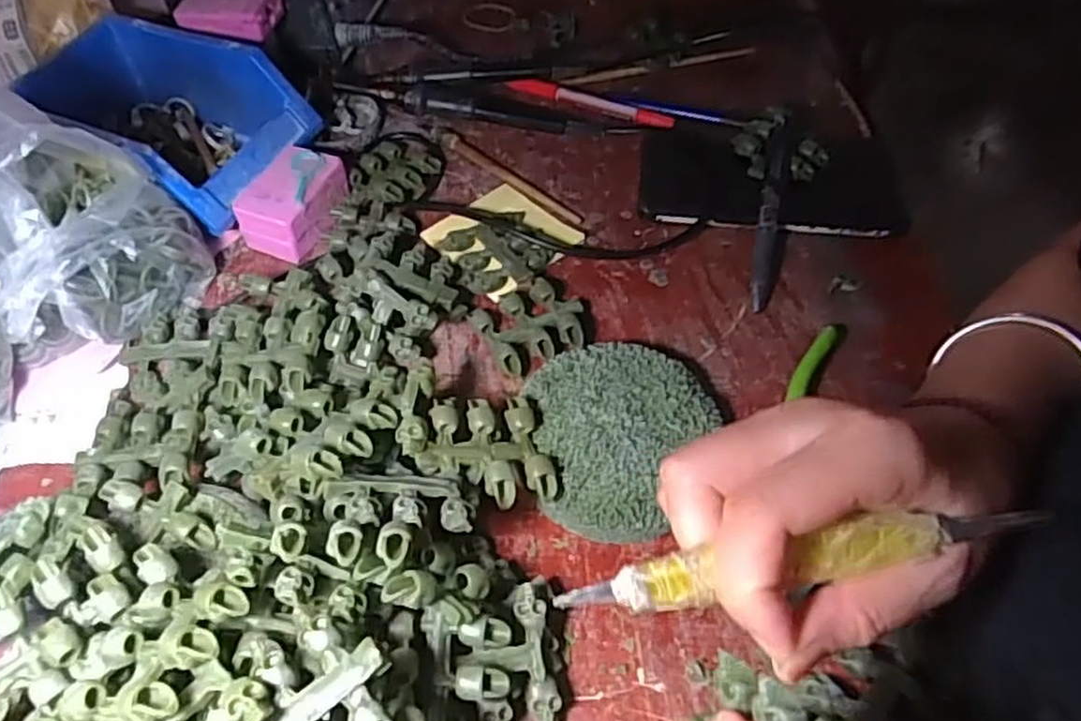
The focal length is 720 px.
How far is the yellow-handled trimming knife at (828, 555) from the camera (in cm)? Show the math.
Opposite edges: (564, 610), (1038, 513)
True size across the line of sight ≈ 14.9 cm
Size in pixels = √((1038 − 564)² + (610 − 513)²) = 484 px
Depth = focal length × true size ÷ size in pixels = 720 × 14.9 ÷ 484 = 22.2 cm
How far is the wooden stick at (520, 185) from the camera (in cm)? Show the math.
Opposite edges: (441, 132), (583, 228)
True size across the line of sight ≈ 11.9 cm
Size in pixels = √((583 − 441)² + (228 − 132)²) = 171 px
Depth = focal length × true size ÷ size in pixels = 720 × 11.9 ÷ 171 = 50.1 cm
